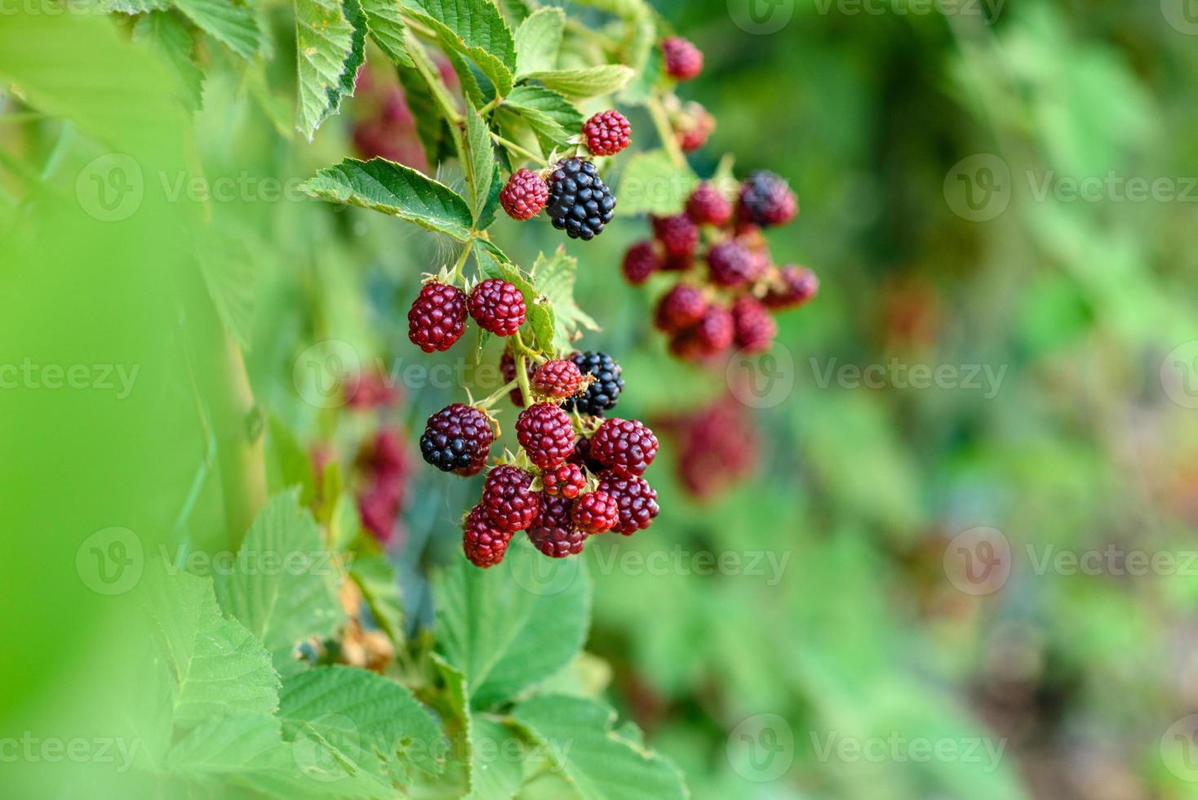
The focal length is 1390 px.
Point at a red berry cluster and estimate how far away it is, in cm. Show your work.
Position in the image: (722, 271)
Edge pixels: (682, 357), (763, 172)
Apparent span = sqrt((763 - 682)**2 + (357 - 172)**2) = 202 px
Actual span ~ 7.3 cm
Distance from the camera = focal length * actual span / apparent span = 1390 * 7.3 / 202 = 50.2 cm
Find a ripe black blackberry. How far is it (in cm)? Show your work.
Position in the image: (579, 199)
Edge pixels: (567, 158), (591, 237)
Apparent span = sqrt((591 - 567)**2 + (237 - 158)**2) = 83 px
Actual span ~ 2.3 cm
Distance from the camera = focal length * actual span / apparent span = 1390 * 2.3 / 83 = 38.5 cm
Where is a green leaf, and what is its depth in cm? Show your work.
Position in the image: (284, 581)
Edge pixels: (281, 495), (286, 672)
Apparent span = sqrt((286 - 281)**2 + (672 - 495)**2) = 177 px
Actual span ~ 5.2 cm
Distance from the camera = focal length * actual span / apparent span = 1390 * 5.2 / 177 = 40.8 cm
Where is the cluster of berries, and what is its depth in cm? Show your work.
Position in the image: (550, 463)
Edge pixels: (432, 464), (650, 431)
Apparent span = sqrt((650 - 432)**2 + (464 - 431)**2) = 220 px
Actual span ~ 6.1 cm
Distance from the camera = focal length * actual span / apparent span = 1390 * 6.1 / 220 = 38.5 cm
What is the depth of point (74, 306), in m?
0.194
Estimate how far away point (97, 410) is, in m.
0.195
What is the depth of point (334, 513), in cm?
49.8
